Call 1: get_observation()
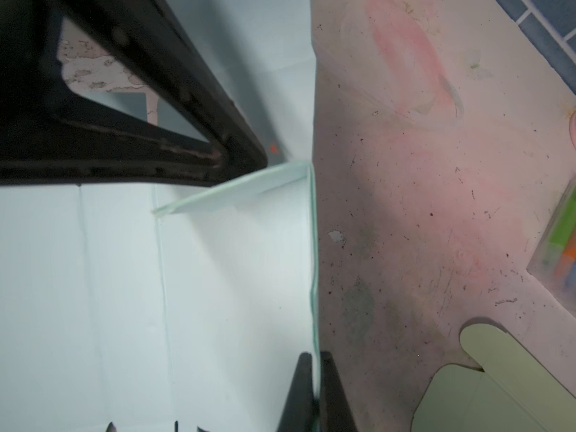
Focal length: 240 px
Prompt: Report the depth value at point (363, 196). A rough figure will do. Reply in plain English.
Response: I'd estimate 9 in.

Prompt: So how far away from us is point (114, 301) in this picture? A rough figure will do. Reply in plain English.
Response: Depth: 6 in.

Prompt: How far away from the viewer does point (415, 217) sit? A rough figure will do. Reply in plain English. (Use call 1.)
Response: Somewhere near 9 in.

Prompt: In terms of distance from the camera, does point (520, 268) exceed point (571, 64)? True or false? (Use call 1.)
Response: false

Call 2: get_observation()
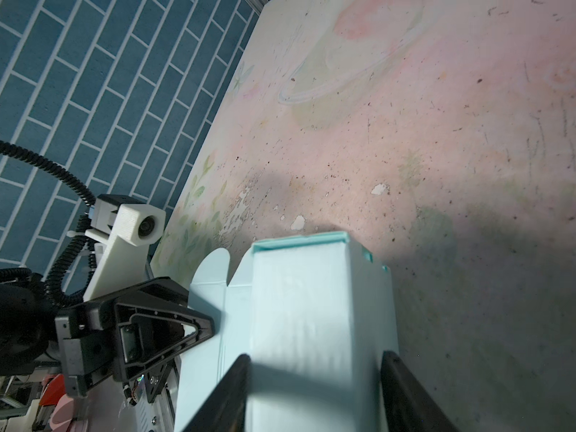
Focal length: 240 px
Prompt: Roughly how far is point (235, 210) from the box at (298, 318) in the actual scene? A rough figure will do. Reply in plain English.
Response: It comes to 13 in.

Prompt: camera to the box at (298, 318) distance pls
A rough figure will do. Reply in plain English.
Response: The box at (298, 318) sits about 3 in away.

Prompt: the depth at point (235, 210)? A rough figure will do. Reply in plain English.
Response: Approximately 16 in.

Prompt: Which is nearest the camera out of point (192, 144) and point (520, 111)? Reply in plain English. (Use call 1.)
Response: Looks like point (192, 144).

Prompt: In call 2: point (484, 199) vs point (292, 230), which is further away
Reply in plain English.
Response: Point (292, 230), by depth.

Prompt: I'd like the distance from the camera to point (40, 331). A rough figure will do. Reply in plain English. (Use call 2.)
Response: Maybe 9 in.

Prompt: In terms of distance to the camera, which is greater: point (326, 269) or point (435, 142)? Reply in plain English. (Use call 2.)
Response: Point (435, 142) is farther.

